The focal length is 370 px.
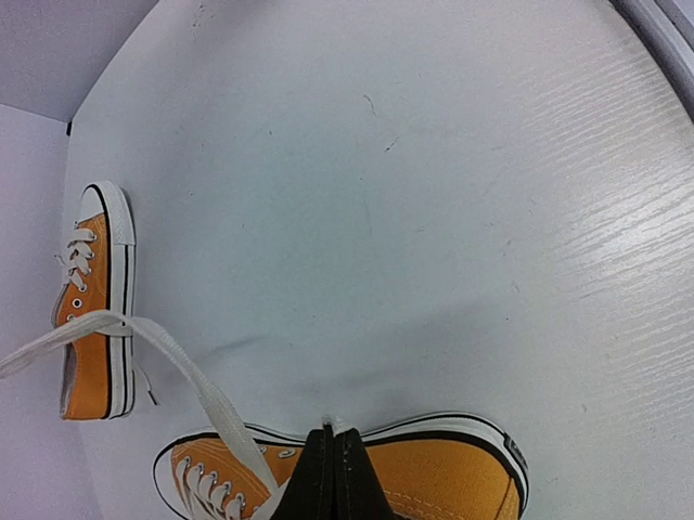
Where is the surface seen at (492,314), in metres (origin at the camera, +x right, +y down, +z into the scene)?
(0.068, 0.027, 0.152)

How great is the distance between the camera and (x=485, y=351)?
0.151 meters

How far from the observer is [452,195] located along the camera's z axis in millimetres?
167

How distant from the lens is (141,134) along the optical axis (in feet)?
1.159

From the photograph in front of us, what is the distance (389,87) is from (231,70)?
0.155 metres

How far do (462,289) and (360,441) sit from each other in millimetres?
98

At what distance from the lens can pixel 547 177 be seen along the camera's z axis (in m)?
0.143

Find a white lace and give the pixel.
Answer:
(225, 415)

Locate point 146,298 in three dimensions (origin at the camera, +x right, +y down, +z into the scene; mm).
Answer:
(-176, 41, 308)

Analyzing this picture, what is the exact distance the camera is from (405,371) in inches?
6.74

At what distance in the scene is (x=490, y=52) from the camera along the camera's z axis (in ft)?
0.526

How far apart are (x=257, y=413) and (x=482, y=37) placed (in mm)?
260

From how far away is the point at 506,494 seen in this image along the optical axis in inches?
3.93

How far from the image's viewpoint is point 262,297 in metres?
0.226

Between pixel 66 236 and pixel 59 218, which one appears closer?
pixel 66 236

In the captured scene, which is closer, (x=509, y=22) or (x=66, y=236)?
(x=509, y=22)

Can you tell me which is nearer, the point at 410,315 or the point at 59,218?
the point at 410,315

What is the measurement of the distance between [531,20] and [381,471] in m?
0.220
